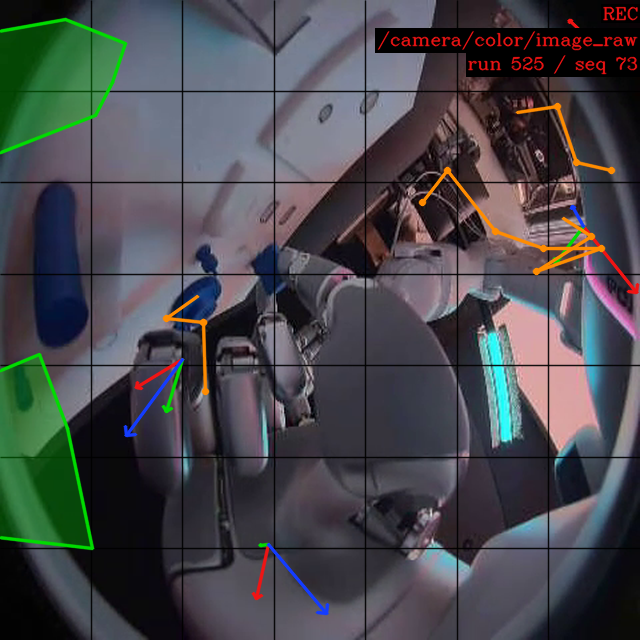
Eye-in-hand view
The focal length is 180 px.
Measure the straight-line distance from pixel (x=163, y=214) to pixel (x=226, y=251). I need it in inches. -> 3.6 inches
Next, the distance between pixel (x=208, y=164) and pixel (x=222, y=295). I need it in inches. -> 7.2 inches
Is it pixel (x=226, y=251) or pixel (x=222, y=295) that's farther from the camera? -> Pixel (x=222, y=295)
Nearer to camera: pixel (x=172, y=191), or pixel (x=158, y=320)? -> Pixel (x=172, y=191)
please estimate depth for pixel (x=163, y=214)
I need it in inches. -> 2.8 inches
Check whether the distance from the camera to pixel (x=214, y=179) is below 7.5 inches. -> Yep
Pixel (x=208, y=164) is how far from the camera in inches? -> 3.0 inches
